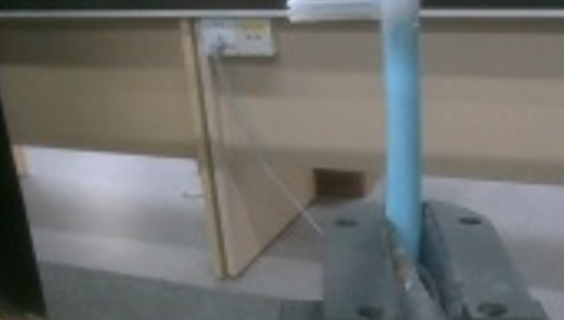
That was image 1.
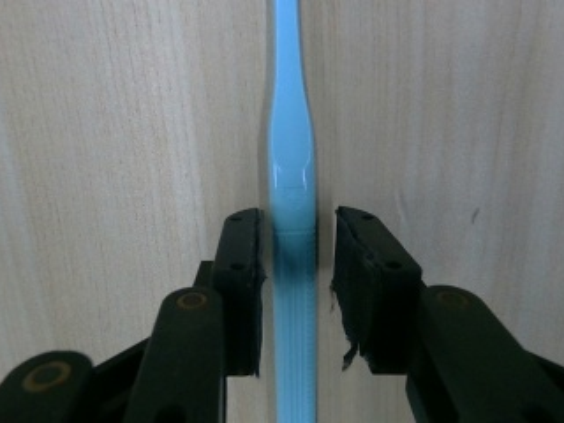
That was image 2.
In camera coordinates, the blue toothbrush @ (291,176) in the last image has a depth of 4.0 in.
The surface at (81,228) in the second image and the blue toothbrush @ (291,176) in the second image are 2.5 in apart.
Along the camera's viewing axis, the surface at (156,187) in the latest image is 4.3 in out.
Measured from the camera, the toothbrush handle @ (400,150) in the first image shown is 4.0 in away.
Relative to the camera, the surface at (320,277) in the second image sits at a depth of 4.0 in.
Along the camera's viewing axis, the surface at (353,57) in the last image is 4.1 in out.
